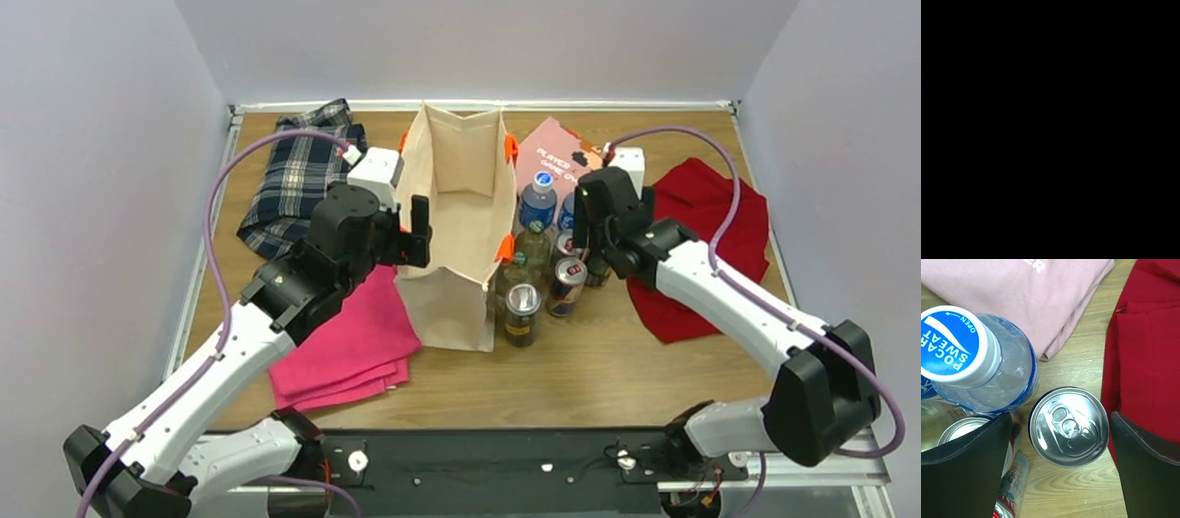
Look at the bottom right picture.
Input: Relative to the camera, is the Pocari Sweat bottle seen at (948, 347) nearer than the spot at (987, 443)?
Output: Yep
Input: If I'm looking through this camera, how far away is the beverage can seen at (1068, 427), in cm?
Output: It's about 13.9 cm away.
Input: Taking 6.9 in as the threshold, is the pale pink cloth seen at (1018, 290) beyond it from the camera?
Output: Yep
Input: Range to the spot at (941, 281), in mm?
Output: Roughly 267 mm.
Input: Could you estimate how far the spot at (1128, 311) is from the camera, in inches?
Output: 10.8 in from the camera.
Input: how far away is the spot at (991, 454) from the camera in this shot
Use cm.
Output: That's 11.4 cm.
